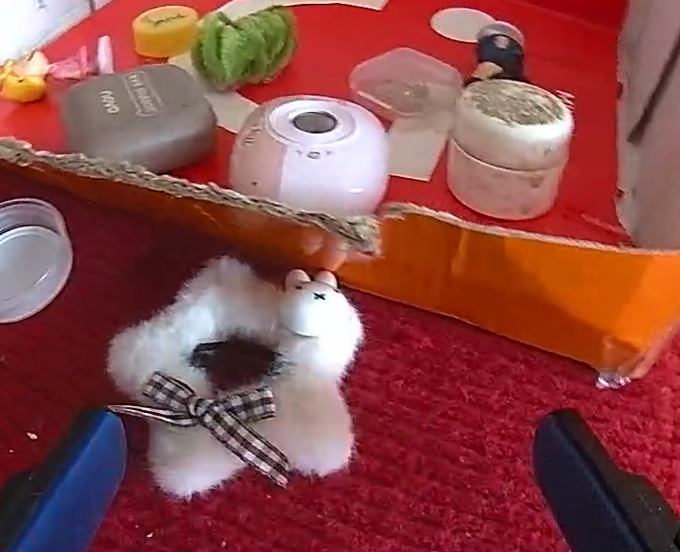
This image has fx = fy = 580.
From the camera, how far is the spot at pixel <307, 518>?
12.1 centimeters

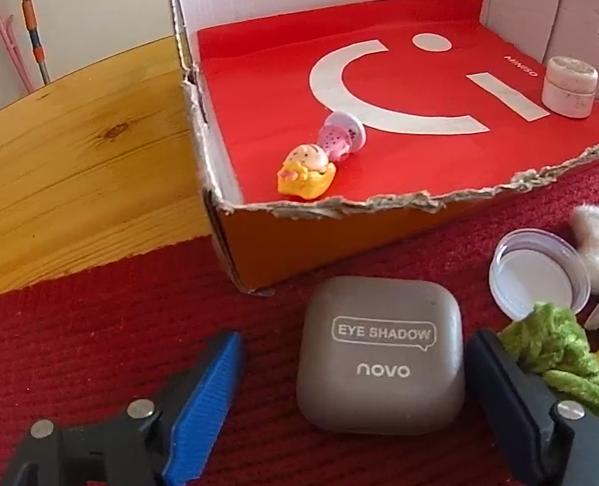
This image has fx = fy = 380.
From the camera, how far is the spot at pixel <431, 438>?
9.7 centimeters

